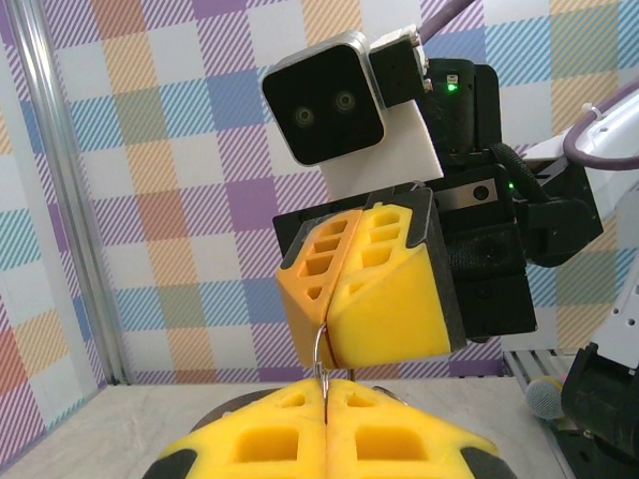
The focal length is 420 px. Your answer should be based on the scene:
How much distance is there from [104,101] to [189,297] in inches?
15.06

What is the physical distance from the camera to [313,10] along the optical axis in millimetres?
650

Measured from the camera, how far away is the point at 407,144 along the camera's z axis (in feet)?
0.573

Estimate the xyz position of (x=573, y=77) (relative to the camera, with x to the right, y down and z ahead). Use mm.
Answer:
(369, -235, 608)

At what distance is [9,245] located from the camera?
2.168 ft

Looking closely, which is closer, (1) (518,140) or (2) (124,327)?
(1) (518,140)

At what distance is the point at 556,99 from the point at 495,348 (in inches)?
15.98

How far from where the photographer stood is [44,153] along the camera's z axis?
0.744 m

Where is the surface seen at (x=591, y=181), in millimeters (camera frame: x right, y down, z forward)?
(175, -37, 269)

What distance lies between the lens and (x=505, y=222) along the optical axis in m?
0.166

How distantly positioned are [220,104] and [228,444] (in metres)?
0.711

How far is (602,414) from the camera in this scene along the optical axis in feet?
1.155

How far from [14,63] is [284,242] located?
77.1 centimetres

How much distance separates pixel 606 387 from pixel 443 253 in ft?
1.059

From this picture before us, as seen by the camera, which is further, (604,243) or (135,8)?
(135,8)

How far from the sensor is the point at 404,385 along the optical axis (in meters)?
0.650

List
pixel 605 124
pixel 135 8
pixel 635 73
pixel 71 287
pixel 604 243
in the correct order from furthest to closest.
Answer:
1. pixel 71 287
2. pixel 135 8
3. pixel 604 243
4. pixel 635 73
5. pixel 605 124

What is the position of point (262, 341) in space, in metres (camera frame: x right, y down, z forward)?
(-0.108, 0.192, 0.789)

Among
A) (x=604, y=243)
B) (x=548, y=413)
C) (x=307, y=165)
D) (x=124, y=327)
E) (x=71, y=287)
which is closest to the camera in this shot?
(x=307, y=165)

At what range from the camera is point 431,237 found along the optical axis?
12.8 cm

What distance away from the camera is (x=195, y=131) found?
0.727 metres

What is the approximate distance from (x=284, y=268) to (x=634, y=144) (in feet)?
0.937

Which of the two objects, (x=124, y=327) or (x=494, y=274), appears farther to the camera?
(x=124, y=327)
